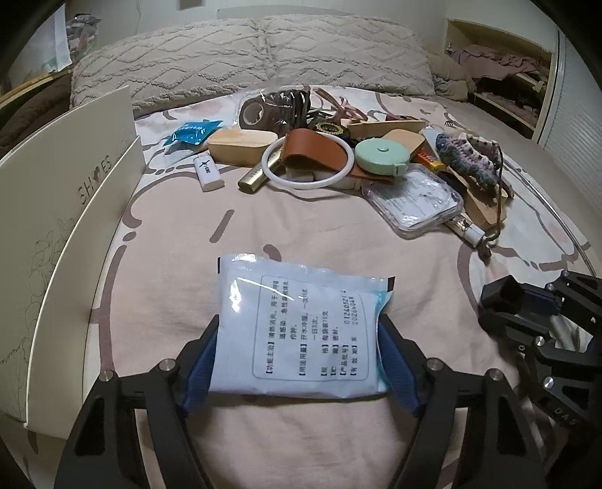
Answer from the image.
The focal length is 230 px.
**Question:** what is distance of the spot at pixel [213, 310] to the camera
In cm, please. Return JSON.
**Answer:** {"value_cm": 11.8}

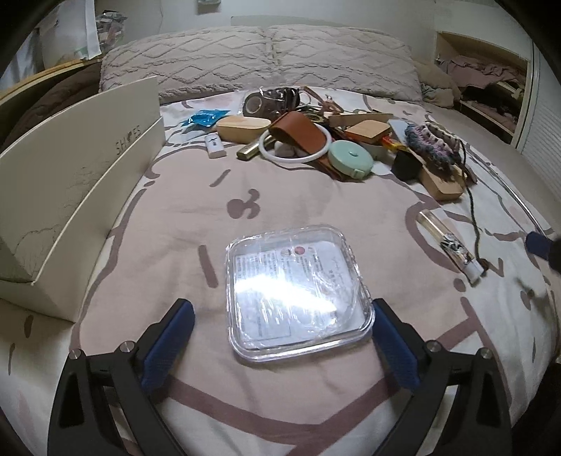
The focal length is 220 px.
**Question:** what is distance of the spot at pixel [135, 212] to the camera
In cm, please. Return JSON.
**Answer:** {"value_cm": 16.6}

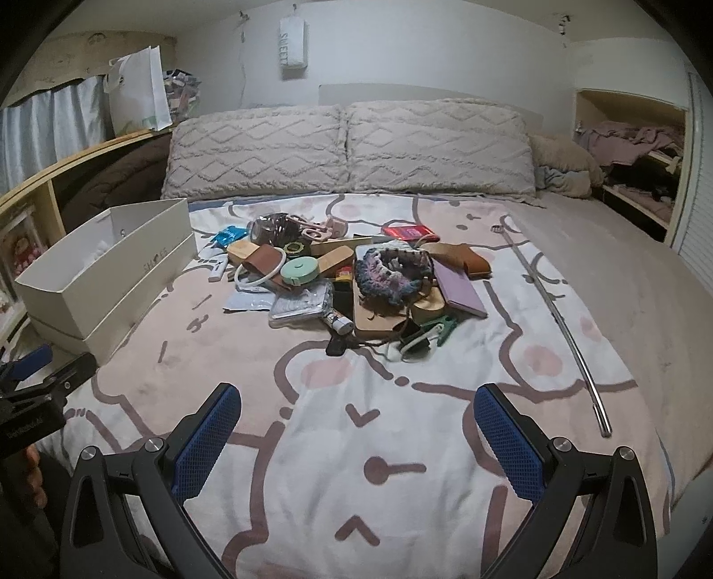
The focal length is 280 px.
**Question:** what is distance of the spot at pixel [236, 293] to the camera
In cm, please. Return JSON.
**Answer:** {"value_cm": 35.4}

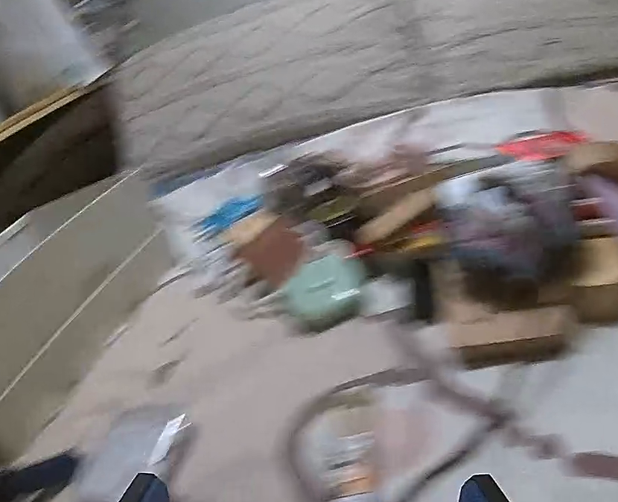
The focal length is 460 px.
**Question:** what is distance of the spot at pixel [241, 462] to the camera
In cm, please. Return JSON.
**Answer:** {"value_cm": 20.7}

